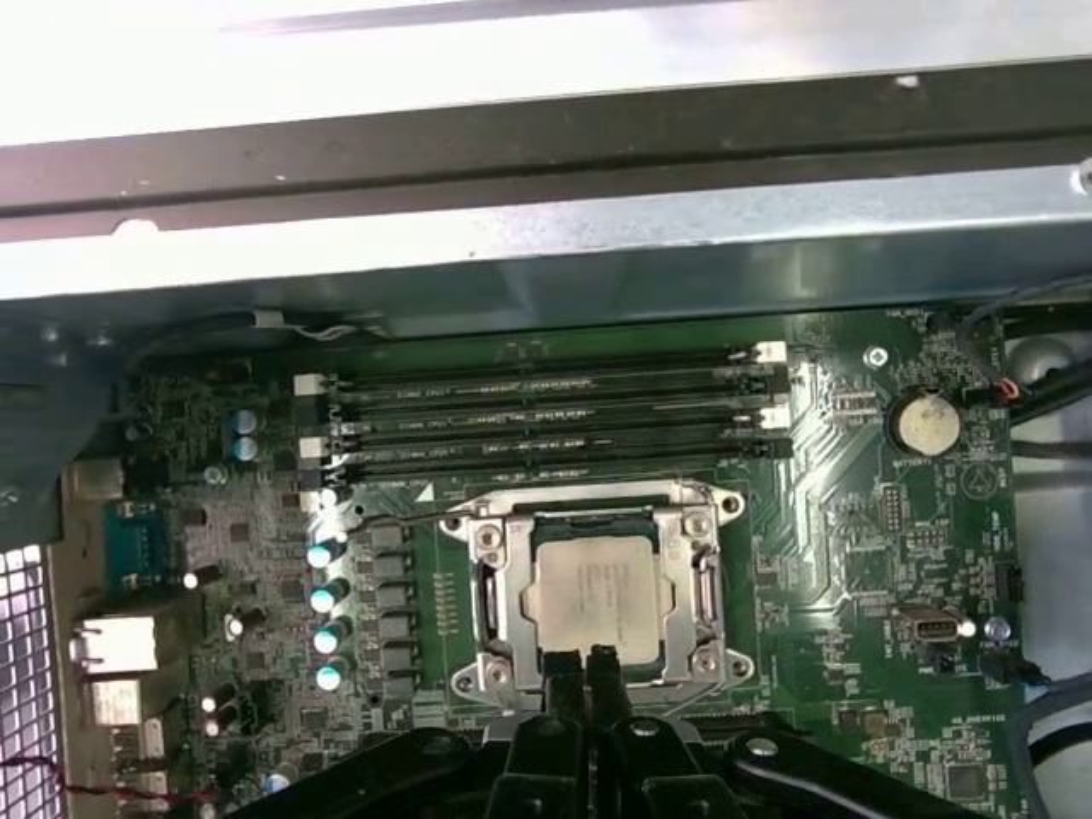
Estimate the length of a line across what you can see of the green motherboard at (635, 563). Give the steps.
Actual size ≈ 30.3 cm
Edge pixels: (110, 563), (1016, 563)
Size in pixels = 1016 - 110 = 906 px
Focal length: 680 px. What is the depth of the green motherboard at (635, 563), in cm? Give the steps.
Distance from the camera = focal length · actual size / size in pixels = 680 · 30.3 / 906 = 22.7 cm
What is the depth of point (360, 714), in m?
0.233
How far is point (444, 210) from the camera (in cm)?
8.1
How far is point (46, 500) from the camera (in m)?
0.201
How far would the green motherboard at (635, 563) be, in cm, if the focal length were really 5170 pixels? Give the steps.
Distance from the camera = focal length · actual size / size in pixels = 5170 · 30.3 / 906 = 172.9 cm
